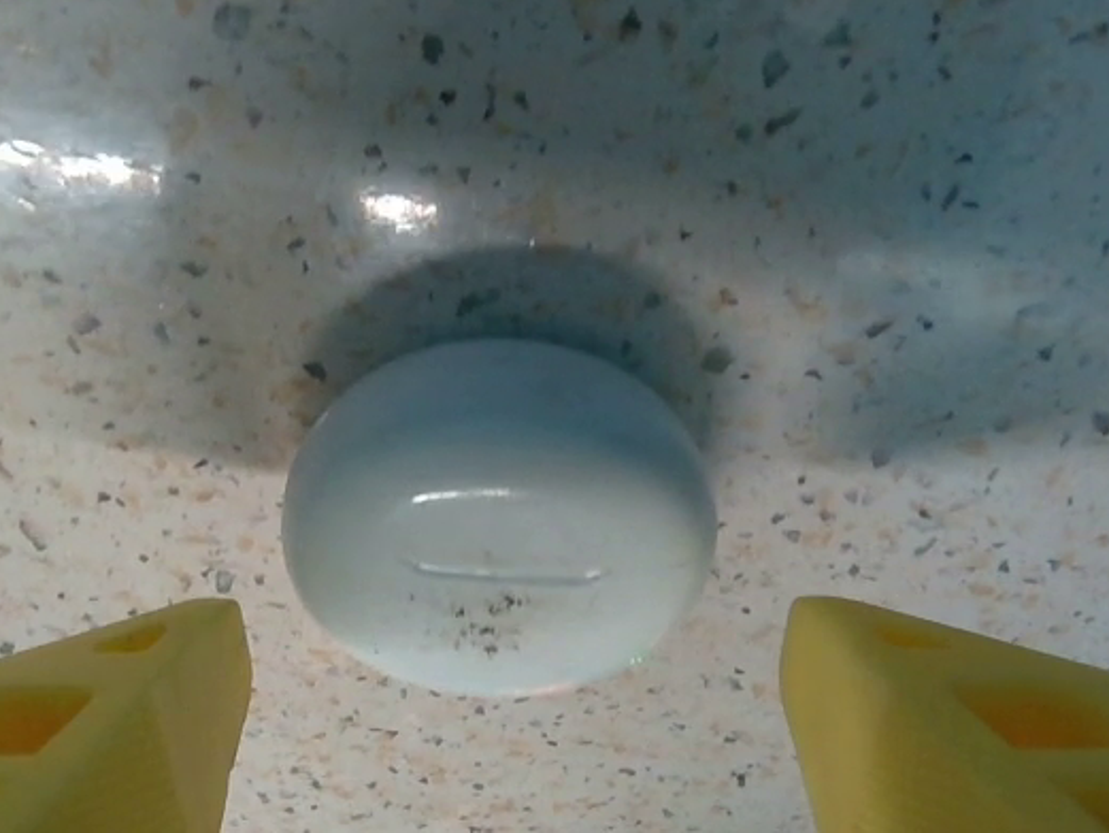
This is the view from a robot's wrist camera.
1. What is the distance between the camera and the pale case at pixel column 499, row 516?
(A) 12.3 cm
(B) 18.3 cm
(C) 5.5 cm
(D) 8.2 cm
(D) 8.2 cm
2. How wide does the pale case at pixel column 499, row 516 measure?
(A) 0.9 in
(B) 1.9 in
(B) 1.9 in
